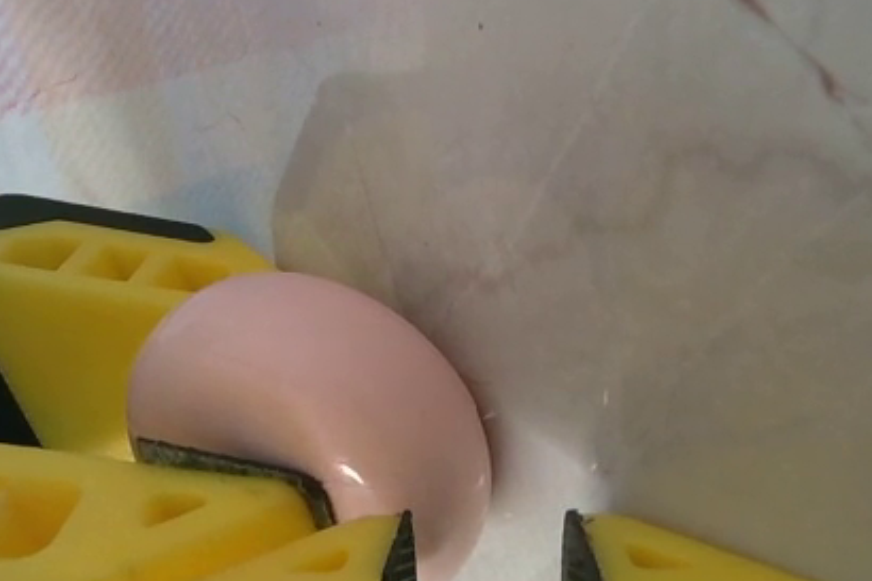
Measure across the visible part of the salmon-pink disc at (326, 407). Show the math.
Real size ≈ 4.4 cm
Edge pixels: (166, 318), (487, 497)
Size in pixels = √((487 - 166)² + (497 - 318)²) = 368 px
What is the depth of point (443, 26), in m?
0.085
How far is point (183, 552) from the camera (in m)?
0.083
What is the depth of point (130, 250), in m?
0.130
